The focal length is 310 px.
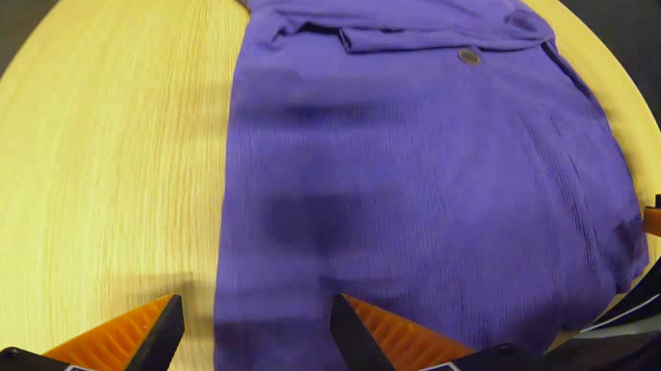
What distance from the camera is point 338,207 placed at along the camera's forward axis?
19.1 centimetres

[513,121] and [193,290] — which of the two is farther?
[513,121]

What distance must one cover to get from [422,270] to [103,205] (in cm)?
22.8

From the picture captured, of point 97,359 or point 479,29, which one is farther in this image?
point 479,29

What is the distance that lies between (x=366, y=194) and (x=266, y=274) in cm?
8.3

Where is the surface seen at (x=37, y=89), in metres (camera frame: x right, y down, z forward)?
(-0.332, -0.132, 0.219)

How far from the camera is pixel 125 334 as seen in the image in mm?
85

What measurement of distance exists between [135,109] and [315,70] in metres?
0.159

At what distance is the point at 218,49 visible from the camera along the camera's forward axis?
9.93 inches

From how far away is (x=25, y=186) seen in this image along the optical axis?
0.174 m

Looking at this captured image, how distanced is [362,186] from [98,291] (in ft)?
0.653

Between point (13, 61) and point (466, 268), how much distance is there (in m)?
0.617

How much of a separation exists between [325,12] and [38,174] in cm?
33.4

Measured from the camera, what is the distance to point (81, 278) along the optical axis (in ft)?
0.513

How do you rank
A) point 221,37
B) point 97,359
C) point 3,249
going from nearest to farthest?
point 97,359
point 3,249
point 221,37

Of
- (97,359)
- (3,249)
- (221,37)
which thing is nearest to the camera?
(97,359)

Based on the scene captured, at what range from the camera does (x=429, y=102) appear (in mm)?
237

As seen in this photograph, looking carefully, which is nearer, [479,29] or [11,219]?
[11,219]

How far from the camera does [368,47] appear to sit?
0.255 metres

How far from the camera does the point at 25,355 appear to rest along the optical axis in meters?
0.044

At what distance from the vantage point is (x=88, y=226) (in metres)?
0.172

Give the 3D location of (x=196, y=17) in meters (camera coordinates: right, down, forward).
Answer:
(-0.138, -0.219, 0.276)

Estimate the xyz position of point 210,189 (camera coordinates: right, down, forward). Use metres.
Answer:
(-0.080, 0.004, 0.195)
